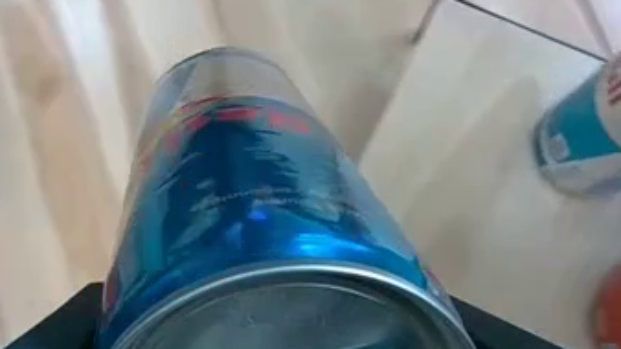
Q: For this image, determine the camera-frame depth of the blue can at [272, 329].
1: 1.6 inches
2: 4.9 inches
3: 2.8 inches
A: 3
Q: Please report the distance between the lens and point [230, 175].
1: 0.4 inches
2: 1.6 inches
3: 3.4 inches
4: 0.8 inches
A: 3
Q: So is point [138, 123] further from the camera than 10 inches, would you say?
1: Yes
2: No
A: 1
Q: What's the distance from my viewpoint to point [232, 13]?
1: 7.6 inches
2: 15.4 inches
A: 2
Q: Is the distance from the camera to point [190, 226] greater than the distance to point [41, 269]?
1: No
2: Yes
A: 1
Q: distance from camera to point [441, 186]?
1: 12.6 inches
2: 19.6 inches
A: 1
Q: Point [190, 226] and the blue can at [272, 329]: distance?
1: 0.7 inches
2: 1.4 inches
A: 1
